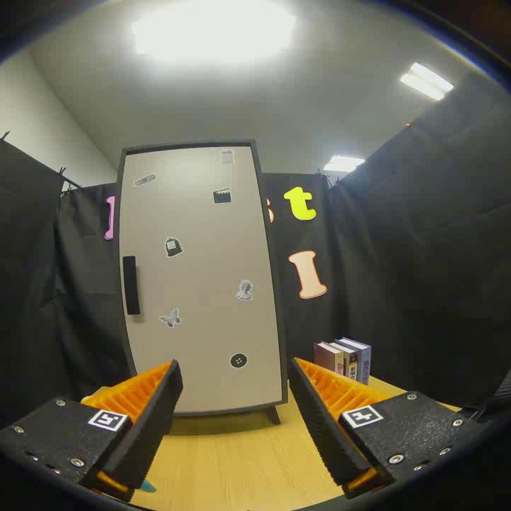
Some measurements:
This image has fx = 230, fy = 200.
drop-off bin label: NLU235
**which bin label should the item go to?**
It should go to the bin labelled NLU235.

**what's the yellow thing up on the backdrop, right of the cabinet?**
a letter t

**The dark vertical handle @ (x=130, y=285) to the tall cabinet @ (x=196, y=284), how far in cm?**
14.5

**Determine the physical width of the tall cabinet @ (x=196, y=284). In cm, please.**
33.3

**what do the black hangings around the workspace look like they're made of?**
fabric

**From the camera, how far is the dark vertical handle @ (x=130, y=285) in cm?**
46.0

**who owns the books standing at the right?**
Can't tell who owns them from the photo.

